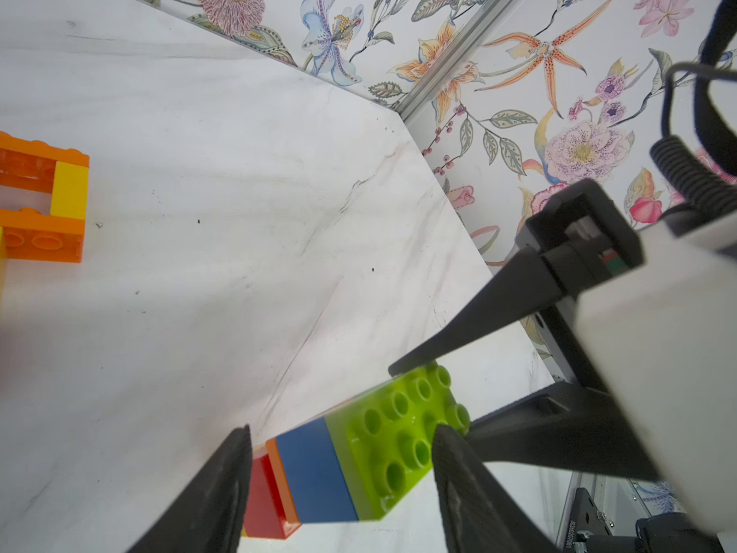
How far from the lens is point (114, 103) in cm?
24.8

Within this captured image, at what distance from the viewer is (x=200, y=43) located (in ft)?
1.19

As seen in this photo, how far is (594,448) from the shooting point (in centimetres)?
10.4

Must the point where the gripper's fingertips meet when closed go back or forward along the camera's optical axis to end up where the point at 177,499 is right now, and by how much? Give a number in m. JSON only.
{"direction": "back", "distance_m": 0.031}

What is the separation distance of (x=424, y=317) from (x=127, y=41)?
436 mm

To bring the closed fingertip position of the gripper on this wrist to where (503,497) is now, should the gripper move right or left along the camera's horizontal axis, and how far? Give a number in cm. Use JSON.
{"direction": "right", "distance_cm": 3.6}

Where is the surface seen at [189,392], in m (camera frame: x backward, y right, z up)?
(-0.194, -0.117, -0.071)

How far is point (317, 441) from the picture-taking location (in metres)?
0.11

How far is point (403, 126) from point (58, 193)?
0.66 meters

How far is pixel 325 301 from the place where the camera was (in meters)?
0.31

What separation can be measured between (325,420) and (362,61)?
2.205 feet

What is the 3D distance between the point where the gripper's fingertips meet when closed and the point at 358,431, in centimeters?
0.7

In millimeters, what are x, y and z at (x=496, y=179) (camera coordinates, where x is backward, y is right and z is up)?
(-698, 276, 198)

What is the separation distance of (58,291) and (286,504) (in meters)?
0.18

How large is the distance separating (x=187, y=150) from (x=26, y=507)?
257 millimetres

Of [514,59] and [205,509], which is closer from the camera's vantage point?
[205,509]

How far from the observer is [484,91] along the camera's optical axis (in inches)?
27.16

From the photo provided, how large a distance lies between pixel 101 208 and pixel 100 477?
16.2 cm

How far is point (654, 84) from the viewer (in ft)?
1.76

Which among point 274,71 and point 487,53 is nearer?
point 274,71

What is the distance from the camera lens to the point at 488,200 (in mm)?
712

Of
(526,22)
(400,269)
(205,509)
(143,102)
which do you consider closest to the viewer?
(205,509)

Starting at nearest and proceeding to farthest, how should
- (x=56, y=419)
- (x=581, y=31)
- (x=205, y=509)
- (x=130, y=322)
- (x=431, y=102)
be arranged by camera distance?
(x=205, y=509) < (x=56, y=419) < (x=130, y=322) < (x=581, y=31) < (x=431, y=102)

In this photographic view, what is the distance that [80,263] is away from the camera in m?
0.18

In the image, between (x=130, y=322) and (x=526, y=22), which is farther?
(x=526, y=22)

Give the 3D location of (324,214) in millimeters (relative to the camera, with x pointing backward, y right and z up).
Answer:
(-374, -55, 71)

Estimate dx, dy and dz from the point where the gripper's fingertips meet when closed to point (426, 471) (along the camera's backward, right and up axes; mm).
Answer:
(-16, 27, -15)
